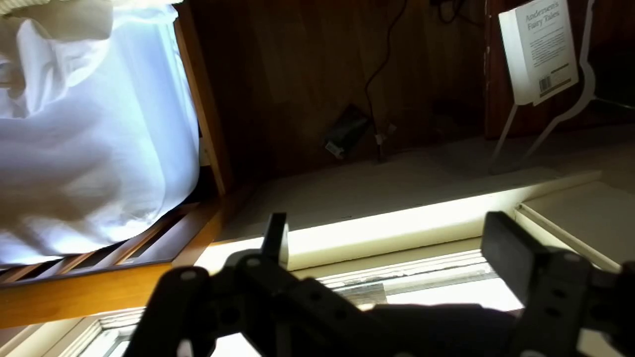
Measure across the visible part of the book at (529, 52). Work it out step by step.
Physical span: about 13.6 cm
Opposite edges: (506, 57), (573, 45)
Span in pixels = sqrt((573 - 506)^2 + (57 - 45)^2) = 68 px
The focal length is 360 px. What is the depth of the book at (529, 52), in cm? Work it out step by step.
Distance from the camera = focal length * physical span / span in pixels = 360 * 13.6 / 68 = 72.0 cm
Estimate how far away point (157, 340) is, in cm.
8.3
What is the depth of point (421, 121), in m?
1.30
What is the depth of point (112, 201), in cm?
61.1
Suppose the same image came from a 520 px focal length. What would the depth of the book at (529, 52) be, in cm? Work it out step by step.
Distance from the camera = focal length * physical span / span in pixels = 520 * 13.6 / 68 = 104.0 cm
